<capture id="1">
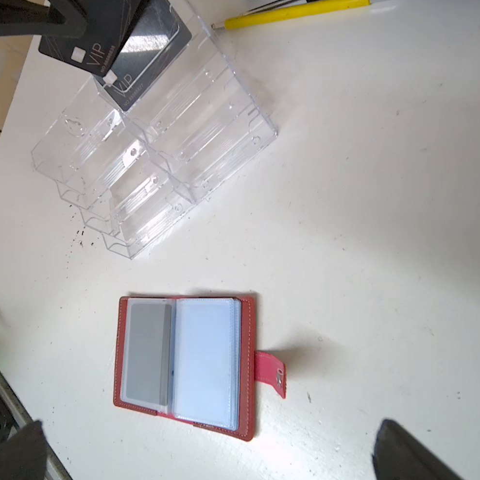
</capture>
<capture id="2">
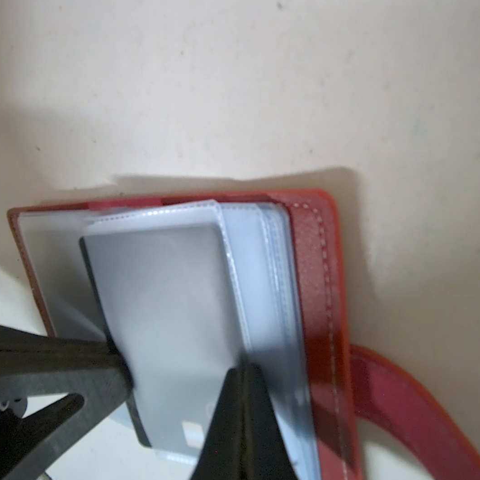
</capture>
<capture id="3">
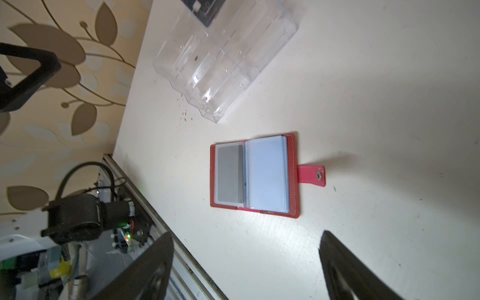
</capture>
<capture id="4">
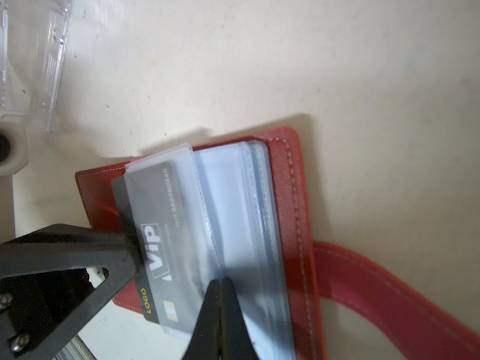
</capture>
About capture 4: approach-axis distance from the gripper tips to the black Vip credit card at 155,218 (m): 0.025
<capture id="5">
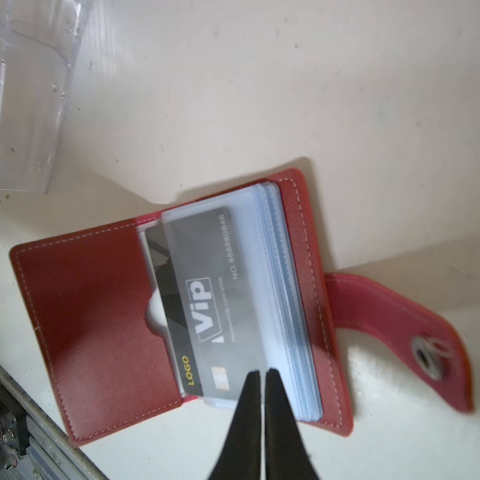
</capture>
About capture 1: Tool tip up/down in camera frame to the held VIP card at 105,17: up
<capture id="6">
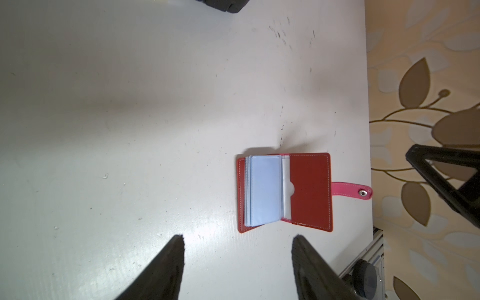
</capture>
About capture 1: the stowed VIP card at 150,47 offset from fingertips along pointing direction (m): 0.242
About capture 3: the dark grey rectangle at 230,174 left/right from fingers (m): 0.023 to the left
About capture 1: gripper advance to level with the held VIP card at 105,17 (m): 0.237
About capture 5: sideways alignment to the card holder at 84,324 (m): 0.095 to the left
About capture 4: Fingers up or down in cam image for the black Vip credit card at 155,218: up
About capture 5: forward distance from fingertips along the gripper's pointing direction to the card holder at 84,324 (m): 0.047
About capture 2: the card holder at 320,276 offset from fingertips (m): 0.019 to the right, then 0.041 up, then 0.002 back
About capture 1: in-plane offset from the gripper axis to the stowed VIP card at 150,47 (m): 0.046 to the left, then 0.112 up
